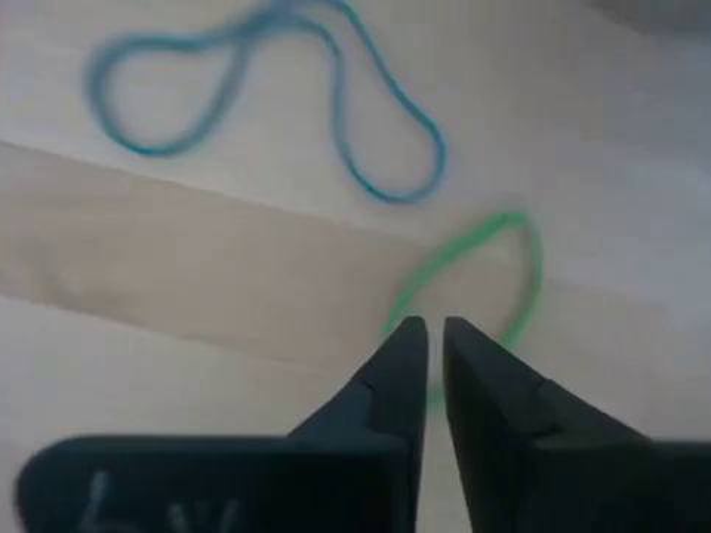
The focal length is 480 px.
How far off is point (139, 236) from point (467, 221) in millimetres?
106

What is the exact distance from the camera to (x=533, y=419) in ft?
0.200

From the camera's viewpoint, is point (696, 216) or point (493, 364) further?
point (696, 216)

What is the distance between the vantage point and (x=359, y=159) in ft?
0.515

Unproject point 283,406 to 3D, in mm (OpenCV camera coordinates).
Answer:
(-23, 45, 157)

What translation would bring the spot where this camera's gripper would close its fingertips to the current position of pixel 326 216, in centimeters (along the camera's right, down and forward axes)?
(-2.7, -3.4, 4.9)

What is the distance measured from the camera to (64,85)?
0.161 m

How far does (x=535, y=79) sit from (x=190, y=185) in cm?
11.8

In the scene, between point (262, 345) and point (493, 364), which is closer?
point (493, 364)

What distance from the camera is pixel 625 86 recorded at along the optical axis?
154 mm

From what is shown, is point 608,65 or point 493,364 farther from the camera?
point 608,65

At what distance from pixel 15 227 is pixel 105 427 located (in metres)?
0.070

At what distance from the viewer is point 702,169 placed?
6.00 inches

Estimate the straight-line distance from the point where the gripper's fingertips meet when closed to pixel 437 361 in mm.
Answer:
50

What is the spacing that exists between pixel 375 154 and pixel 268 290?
0.056m

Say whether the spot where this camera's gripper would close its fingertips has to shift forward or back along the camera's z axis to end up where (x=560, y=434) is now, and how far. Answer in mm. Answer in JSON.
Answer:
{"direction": "back", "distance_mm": 51}

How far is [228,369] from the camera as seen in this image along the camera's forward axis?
0.158 m

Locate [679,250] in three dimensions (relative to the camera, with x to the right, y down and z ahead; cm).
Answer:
(10.8, -0.5, 15.2)

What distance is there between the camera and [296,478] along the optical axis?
0.034 m

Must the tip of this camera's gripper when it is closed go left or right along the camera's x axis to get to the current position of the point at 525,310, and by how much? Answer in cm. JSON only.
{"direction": "right", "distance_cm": 3.8}

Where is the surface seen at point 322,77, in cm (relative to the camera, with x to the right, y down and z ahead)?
(-1.1, -6.2, 15.8)

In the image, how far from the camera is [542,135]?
0.155 metres

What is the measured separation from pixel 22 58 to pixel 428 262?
0.146 m

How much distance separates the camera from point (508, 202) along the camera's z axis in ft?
0.508

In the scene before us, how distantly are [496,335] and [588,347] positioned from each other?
3.1 cm
